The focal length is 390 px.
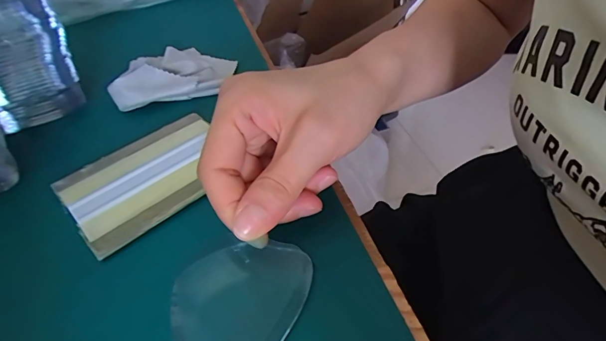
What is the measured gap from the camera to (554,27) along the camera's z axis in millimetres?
186

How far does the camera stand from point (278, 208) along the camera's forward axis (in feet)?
0.599

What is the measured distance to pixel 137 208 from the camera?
220 millimetres

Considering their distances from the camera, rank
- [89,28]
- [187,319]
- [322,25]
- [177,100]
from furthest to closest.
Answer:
[322,25] > [89,28] > [177,100] > [187,319]

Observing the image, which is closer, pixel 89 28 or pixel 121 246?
pixel 121 246

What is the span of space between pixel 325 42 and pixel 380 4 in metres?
0.221

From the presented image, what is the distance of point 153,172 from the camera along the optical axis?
0.240m

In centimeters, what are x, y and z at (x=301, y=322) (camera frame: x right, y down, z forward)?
(-0.1, 6.7, 17.3)

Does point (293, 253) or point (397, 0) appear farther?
point (397, 0)

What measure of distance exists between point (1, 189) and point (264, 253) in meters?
0.180

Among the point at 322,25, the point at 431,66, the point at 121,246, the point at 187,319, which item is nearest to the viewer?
the point at 187,319

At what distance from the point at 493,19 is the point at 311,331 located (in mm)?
283

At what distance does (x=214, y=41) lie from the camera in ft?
1.761

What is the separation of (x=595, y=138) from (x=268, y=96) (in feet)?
0.482

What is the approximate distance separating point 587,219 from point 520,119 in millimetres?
59

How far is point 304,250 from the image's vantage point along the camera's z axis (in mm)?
191

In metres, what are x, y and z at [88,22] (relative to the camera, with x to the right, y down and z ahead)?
(-0.235, -0.162, 0.432)

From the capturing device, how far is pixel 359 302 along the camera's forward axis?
0.583 ft

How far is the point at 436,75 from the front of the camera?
0.927ft

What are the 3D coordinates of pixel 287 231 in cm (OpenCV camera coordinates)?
(-0.8, 3.0, 19.5)

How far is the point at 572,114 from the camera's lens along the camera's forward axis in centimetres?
18.0

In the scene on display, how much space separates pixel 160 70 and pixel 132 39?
22.1 centimetres

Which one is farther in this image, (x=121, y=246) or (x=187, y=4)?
(x=187, y=4)
